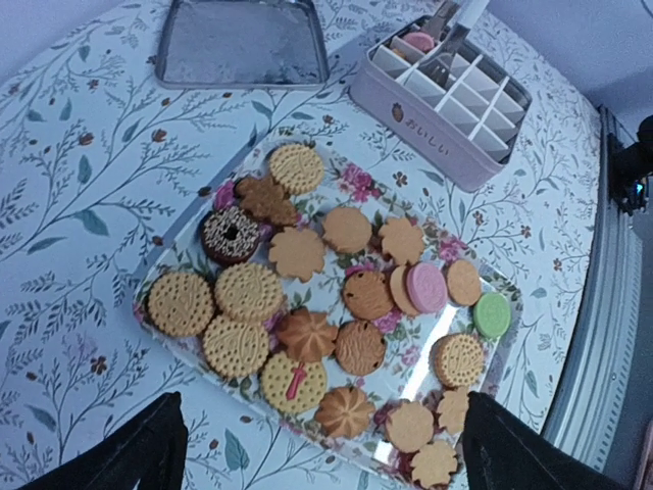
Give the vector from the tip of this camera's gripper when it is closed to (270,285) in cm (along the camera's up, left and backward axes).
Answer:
(2.0, 3.8, -15.3)

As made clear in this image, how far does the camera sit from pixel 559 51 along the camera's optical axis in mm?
544

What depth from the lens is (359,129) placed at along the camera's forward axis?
34.2 cm

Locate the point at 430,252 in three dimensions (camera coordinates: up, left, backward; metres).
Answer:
(-0.011, -0.097, -0.308)

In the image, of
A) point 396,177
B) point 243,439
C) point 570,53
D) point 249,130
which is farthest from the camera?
point 570,53

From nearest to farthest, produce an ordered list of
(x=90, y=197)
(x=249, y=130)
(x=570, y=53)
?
(x=90, y=197) → (x=249, y=130) → (x=570, y=53)

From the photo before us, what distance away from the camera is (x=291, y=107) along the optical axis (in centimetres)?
33.0

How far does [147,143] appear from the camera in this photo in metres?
0.278

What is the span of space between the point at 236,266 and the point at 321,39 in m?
0.294

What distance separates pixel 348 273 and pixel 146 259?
161 millimetres

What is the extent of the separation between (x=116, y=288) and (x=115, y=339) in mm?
39

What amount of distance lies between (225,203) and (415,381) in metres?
0.212

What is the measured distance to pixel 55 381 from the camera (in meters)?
0.194

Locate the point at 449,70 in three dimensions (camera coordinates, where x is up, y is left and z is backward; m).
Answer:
(0.193, -0.144, -0.348)

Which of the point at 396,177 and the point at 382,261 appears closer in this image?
the point at 382,261

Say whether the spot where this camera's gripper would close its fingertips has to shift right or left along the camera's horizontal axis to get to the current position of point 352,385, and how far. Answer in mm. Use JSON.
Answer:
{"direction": "right", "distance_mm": 22}

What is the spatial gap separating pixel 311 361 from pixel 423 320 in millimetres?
105

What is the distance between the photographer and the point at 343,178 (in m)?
0.311

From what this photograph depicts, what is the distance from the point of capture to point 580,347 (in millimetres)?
330

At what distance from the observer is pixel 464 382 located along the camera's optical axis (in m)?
0.262

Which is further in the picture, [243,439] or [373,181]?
[373,181]

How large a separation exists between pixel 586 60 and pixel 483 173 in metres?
0.552

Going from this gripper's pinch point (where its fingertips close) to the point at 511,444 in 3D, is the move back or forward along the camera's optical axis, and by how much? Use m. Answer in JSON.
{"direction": "back", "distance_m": 0.030}

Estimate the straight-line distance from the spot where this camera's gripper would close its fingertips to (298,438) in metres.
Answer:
0.167

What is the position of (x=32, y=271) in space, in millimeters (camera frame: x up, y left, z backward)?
(-25, 238, -214)

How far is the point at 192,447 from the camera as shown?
0.208 metres
